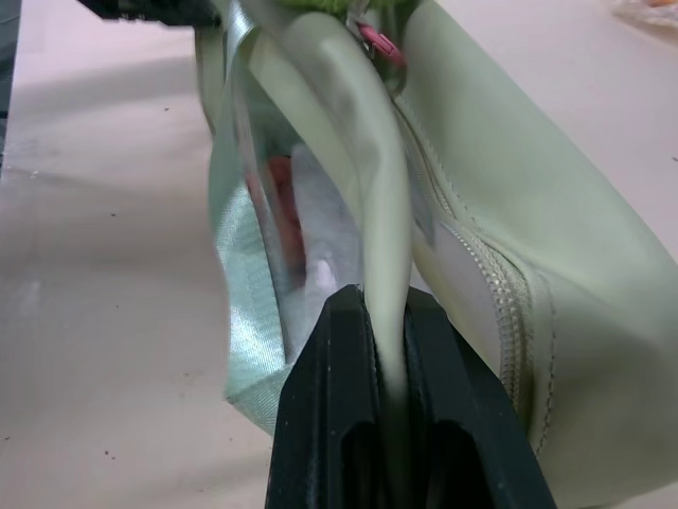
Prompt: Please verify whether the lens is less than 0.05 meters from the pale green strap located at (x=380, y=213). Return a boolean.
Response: false

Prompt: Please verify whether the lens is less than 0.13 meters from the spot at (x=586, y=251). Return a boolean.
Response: true

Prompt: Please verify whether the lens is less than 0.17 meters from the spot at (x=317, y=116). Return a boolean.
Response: true

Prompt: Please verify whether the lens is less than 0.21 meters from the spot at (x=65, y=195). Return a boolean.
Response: false

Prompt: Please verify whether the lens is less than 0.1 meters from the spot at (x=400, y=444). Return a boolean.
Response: true

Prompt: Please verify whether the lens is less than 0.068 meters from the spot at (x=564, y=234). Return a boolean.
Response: false

